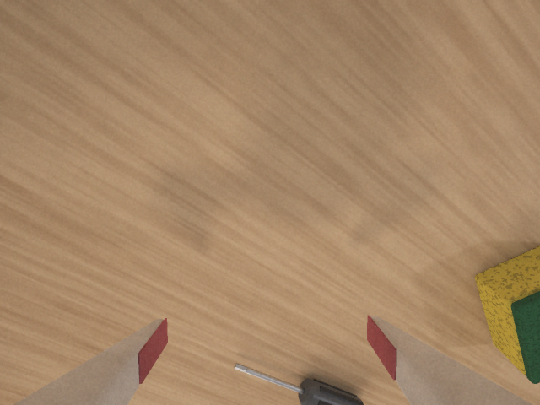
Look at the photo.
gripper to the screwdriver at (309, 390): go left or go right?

right

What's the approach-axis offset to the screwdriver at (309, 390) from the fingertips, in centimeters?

9.6 cm

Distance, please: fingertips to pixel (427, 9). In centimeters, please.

19.1 cm

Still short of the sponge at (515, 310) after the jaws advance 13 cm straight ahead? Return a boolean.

false

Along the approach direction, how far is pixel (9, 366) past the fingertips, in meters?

0.084 m

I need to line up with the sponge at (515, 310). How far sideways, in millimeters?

right by 171 mm

